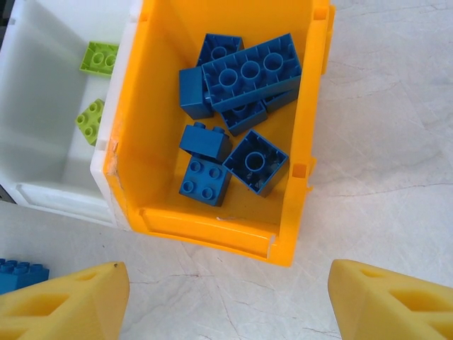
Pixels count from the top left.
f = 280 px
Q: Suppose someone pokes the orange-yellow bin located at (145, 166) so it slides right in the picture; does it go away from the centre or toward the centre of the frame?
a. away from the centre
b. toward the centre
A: b. toward the centre
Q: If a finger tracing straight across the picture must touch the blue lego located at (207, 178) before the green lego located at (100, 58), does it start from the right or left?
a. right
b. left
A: a. right
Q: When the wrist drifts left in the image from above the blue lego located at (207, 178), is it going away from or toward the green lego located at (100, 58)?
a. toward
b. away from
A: a. toward
